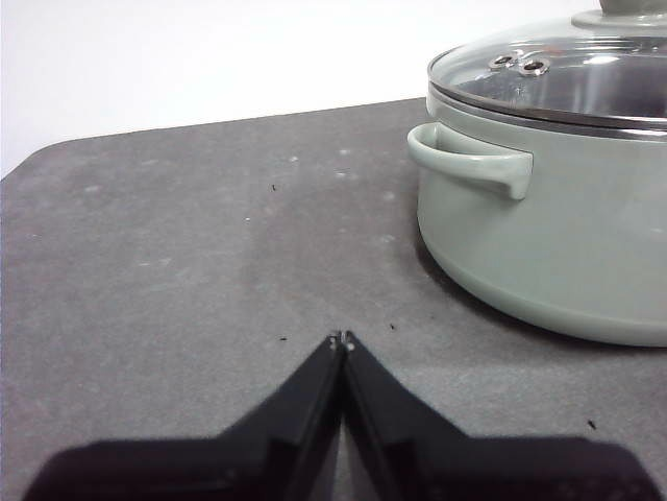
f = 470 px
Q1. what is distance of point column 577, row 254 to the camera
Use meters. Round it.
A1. The camera is 0.24 m from point column 577, row 254.

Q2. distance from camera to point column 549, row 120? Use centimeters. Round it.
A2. I'd say 23 cm.

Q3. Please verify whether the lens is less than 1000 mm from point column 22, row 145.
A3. yes

